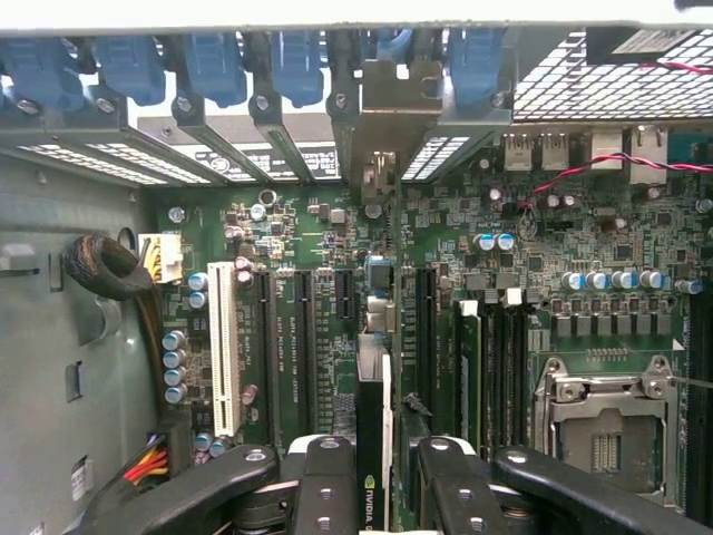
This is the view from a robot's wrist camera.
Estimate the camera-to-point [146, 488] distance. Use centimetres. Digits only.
19.5
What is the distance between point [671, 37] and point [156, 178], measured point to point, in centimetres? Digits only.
18.5
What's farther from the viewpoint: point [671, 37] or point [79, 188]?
point [79, 188]
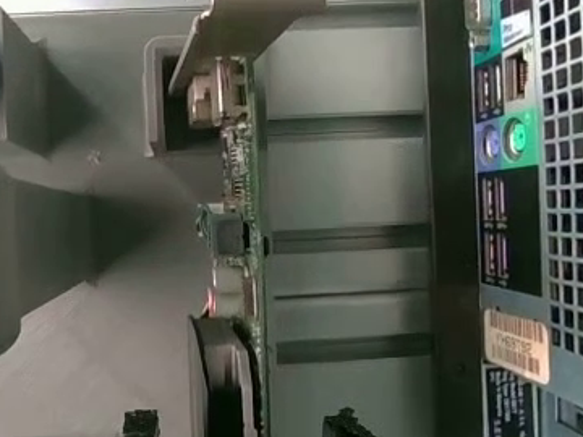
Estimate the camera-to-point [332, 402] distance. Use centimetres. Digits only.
23.2
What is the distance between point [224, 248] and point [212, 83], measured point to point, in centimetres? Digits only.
3.8
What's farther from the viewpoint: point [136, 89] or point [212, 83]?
point [136, 89]
